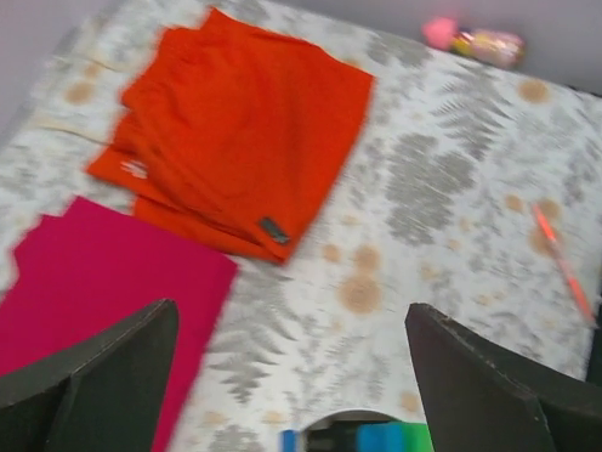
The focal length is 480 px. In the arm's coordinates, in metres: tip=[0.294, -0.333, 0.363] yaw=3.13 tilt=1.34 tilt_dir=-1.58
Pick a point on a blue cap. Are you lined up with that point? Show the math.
Blue cap: pixel (379, 441)
Where the gripper would land if it went straight down: (298, 432)
Offset right in the picture ≈ 0.059 m
Offset up in the picture ≈ -0.016 m
Picture right, in the arm's axes = (cos(yaw), sin(yaw)) = (cos(3.13), sin(3.13)) = (-1.000, 0.012)
Picture up, in the arm's axes = (-sin(yaw), cos(yaw)) = (-0.012, -1.000)
Move = offset right × picture right + offset up × picture up = 0.059 × (-1.000, 0.012) + (-0.016) × (-0.012, -1.000) = (-0.059, 0.017) m
New position = tip + move = (0.294, -0.333) + (-0.059, 0.017) = (0.235, -0.316) m
Length of the move = √((-0.059)² + 0.017²) = 0.061 m
Lined up (within 0.02 m)? 0.061 ≥ 0.02, so no
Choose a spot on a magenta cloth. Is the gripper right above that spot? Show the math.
Magenta cloth: pixel (92, 263)
Where the gripper would land if it went straight down: (298, 432)
Offset right in the picture ≈ -0.220 m
Offset up in the picture ≈ 0.165 m
Picture right, in the arm's axes = (cos(yaw), sin(yaw)) = (cos(3.13), sin(3.13)) = (-1.000, 0.012)
Picture up, in the arm's axes = (-sin(yaw), cos(yaw)) = (-0.012, -1.000)
Move = offset right × picture right + offset up × picture up = -0.220 × (-1.000, 0.012) + 0.165 × (-0.012, -1.000) = (0.218, -0.168) m
New position = tip + move = (0.294, -0.333) + (0.218, -0.168) = (0.512, -0.501) m
Length of the move = √(0.218² + (-0.168)²) = 0.275 m
Lined up (within 0.02 m)? 0.275 ≥ 0.02, so no
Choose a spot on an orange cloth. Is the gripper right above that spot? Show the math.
Orange cloth: pixel (240, 125)
Where the gripper would land if it went straight down: (298, 432)
Offset right in the picture ≈ -0.068 m
Offset up in the picture ≈ 0.327 m
Picture right, in the arm's axes = (cos(yaw), sin(yaw)) = (cos(3.13), sin(3.13)) = (-1.000, 0.012)
Picture up, in the arm's axes = (-sin(yaw), cos(yaw)) = (-0.012, -1.000)
Move = offset right × picture right + offset up × picture up = -0.068 × (-1.000, 0.012) + 0.327 × (-0.012, -1.000) = (0.064, -0.328) m
New position = tip + move = (0.294, -0.333) + (0.064, -0.328) = (0.358, -0.661) m
Length of the move = √(0.064² + (-0.328)²) = 0.334 m
Lined up (within 0.02 m)? 0.334 ≥ 0.02, so no
